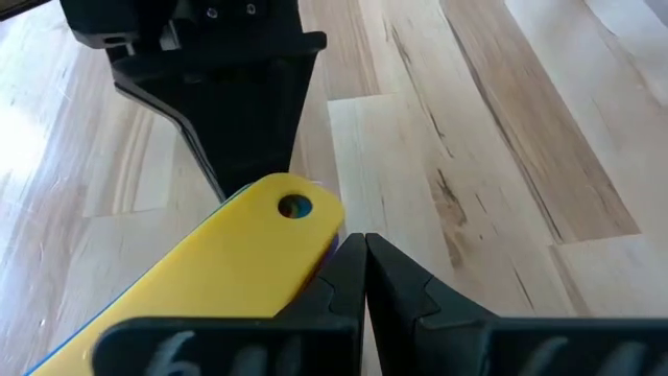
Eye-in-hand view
Q1. nearer the camera? point (371, 54) or point (462, 195)
A1. Point (462, 195)

Q2. Could you estimate how far point (541, 205) is from the camera?
A2. 162 millimeters

Q3. How far does point (161, 61) lie from the point of view of this shot?
A3. 87 millimeters

Q4. Camera-to-point (21, 101) range?
A4. 211 millimeters

